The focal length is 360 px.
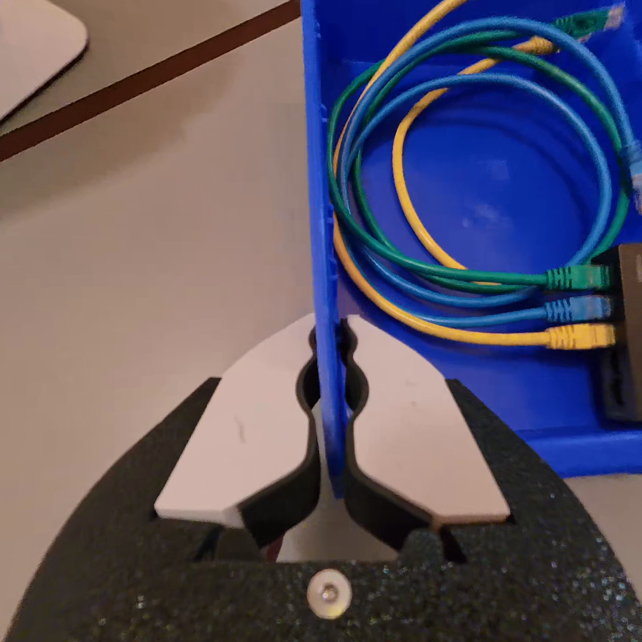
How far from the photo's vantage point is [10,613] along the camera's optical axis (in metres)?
0.167

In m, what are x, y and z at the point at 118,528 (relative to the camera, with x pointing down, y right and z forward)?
(0.035, -0.034, 0.059)

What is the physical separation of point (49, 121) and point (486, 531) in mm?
355

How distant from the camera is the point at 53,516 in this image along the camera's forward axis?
0.598 ft

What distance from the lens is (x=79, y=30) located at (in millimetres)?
297

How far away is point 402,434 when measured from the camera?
0.249 feet

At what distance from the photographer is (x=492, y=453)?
7.1cm

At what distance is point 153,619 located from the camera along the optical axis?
1.74 inches

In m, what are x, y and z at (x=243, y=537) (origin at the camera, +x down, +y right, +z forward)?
(0.036, -0.013, 0.056)

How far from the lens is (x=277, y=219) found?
244 mm

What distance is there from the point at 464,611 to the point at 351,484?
29mm

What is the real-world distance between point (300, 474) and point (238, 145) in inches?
10.02

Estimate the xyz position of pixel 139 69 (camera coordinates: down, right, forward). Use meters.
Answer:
(-0.187, -0.136, 0.290)

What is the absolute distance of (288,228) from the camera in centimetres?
24.2

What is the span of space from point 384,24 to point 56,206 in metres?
0.244

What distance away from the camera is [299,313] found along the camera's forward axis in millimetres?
221

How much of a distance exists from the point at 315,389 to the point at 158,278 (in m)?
0.167
